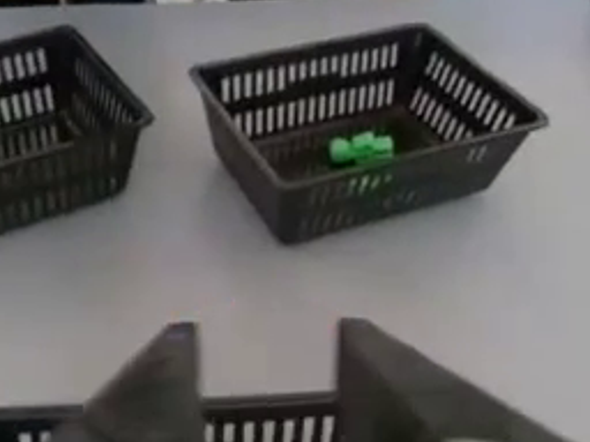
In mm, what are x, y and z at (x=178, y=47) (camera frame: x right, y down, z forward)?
(-82, -121, 515)

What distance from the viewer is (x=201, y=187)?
0.408 m

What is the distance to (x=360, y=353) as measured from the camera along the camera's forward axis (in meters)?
0.094

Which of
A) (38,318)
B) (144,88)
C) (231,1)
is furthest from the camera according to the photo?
(231,1)

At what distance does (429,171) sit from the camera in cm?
38.2

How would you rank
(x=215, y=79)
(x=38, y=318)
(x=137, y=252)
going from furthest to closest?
(x=215, y=79), (x=137, y=252), (x=38, y=318)

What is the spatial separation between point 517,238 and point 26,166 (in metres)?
0.250

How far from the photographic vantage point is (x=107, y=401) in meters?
0.075

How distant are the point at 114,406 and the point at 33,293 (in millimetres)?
284

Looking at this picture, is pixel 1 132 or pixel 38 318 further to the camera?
pixel 1 132

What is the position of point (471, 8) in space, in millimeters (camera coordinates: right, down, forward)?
(129, -160, 588)

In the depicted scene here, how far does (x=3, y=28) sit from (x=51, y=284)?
219 millimetres

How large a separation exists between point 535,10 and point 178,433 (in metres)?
0.588

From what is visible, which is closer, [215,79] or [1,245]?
[1,245]

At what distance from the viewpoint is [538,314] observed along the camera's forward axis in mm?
365

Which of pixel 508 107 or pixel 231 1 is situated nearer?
pixel 508 107

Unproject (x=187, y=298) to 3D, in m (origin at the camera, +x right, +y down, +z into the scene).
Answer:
(-0.051, 0.036, 0.348)

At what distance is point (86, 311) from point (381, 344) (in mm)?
261

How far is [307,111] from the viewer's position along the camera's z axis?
1.478ft

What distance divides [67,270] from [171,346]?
27.7 cm

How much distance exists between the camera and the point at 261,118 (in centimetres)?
43.5

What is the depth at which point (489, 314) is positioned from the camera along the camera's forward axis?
1.186 ft

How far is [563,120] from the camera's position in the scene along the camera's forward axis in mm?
491
